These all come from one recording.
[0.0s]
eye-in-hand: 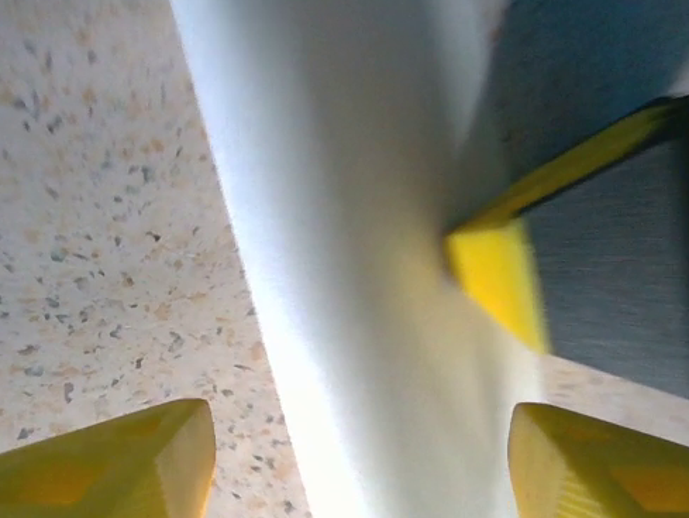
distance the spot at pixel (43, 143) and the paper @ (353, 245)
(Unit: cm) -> 7.9
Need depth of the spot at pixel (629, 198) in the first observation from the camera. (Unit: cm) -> 10.7
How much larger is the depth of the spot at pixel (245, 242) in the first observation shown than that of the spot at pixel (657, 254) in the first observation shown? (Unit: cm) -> 3.4
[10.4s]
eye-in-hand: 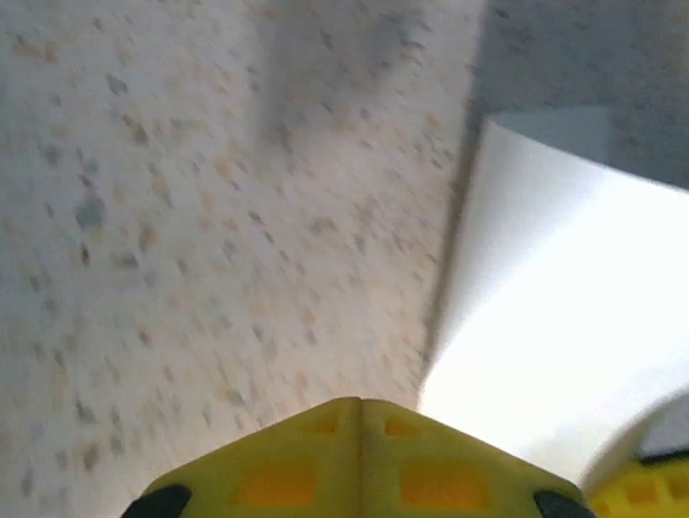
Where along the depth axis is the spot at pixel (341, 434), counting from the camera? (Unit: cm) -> 7.9
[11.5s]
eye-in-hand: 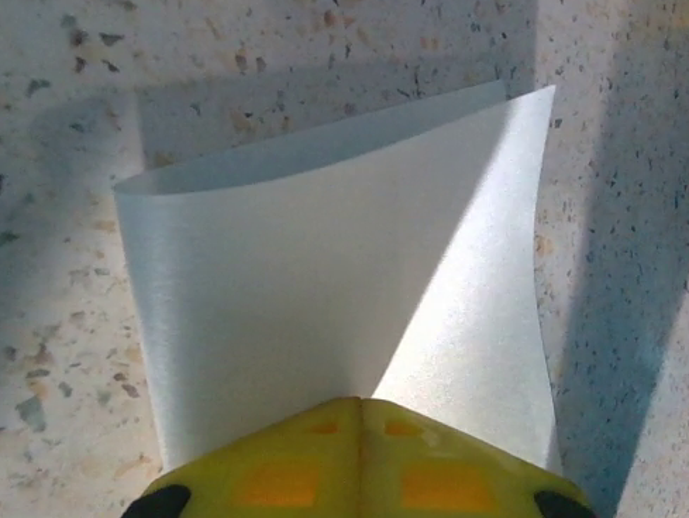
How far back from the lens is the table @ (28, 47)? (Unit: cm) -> 6.3
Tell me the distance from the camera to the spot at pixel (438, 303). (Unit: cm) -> 10.5
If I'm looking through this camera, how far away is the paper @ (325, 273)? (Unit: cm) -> 8.8
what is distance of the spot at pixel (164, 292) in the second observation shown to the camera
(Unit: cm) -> 9.4
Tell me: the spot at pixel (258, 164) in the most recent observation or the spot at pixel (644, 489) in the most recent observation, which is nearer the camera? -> spot at pixel (258, 164) in the most recent observation
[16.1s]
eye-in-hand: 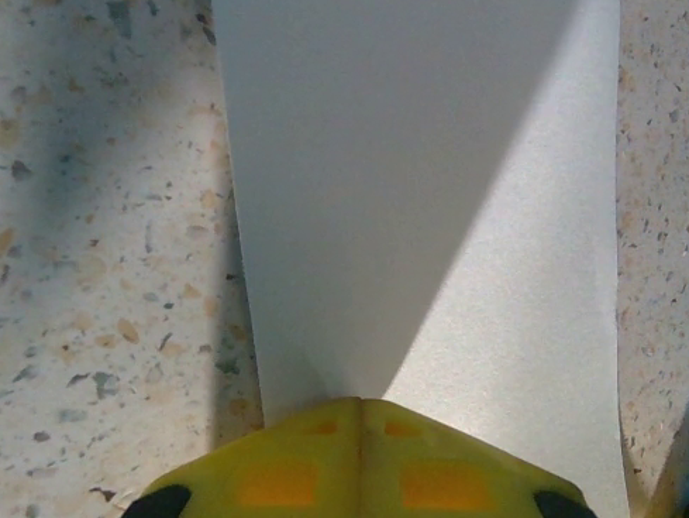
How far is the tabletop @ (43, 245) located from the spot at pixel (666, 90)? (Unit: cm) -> 14.4
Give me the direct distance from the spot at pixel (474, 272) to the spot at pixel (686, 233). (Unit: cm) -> 8.3
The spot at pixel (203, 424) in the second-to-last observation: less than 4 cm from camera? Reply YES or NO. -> NO
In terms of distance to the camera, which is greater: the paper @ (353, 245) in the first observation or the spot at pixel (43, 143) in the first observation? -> paper @ (353, 245) in the first observation
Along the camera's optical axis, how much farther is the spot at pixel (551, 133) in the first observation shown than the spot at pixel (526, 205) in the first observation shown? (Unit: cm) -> 3.8
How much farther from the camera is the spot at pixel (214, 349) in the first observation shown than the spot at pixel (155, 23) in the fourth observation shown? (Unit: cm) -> 7.5
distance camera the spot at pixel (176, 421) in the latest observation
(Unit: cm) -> 7.9
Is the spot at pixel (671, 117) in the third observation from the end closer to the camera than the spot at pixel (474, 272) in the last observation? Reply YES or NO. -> NO
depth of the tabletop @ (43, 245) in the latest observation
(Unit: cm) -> 6.7
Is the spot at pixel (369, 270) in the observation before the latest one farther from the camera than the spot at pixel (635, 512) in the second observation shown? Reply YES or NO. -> NO
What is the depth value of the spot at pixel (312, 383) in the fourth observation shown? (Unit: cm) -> 9.1
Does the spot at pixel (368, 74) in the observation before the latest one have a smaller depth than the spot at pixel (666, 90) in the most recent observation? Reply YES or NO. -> YES
